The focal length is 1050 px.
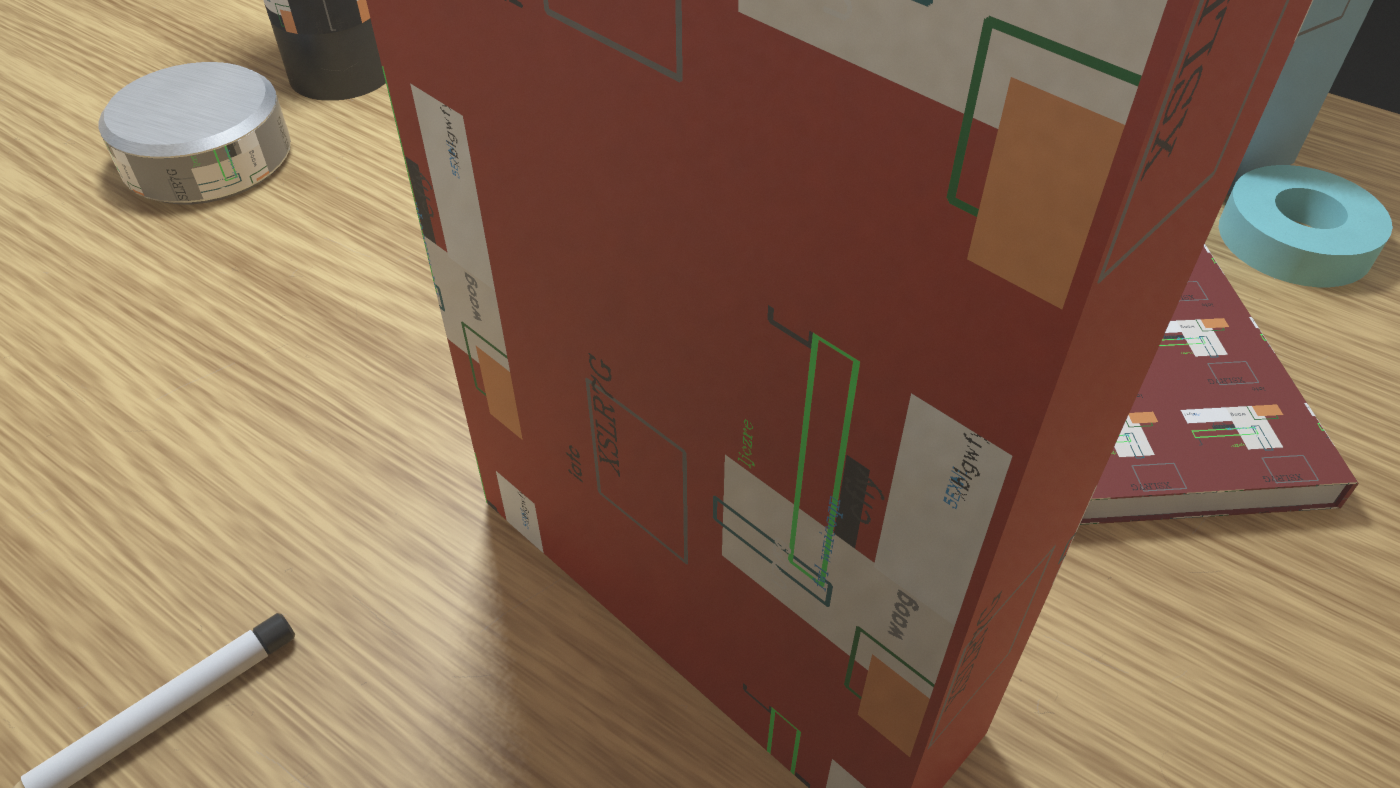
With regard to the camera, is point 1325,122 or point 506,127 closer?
point 506,127

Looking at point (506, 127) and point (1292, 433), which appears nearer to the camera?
point (506, 127)

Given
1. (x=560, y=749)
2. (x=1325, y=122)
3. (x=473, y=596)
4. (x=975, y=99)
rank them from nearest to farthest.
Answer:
(x=975, y=99)
(x=560, y=749)
(x=473, y=596)
(x=1325, y=122)

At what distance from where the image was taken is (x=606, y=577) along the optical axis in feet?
1.153

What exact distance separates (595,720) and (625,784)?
24mm

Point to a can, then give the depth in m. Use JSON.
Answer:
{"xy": [195, 132], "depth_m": 0.510}

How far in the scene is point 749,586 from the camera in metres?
0.279

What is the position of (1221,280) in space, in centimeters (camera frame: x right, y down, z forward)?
(23.0, -5.0, 46.6)

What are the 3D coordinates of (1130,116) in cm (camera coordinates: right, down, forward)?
(5.4, -3.5, 13.1)

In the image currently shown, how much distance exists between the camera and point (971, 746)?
325 millimetres

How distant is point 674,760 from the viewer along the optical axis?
332 mm

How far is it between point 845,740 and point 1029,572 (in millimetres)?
82

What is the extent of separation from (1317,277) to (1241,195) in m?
0.052

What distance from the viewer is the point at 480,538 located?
15.34 inches

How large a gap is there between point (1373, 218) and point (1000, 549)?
405 mm

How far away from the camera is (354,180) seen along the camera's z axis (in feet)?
1.781

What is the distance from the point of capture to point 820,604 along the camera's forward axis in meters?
0.256

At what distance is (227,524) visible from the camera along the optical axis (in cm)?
39.4
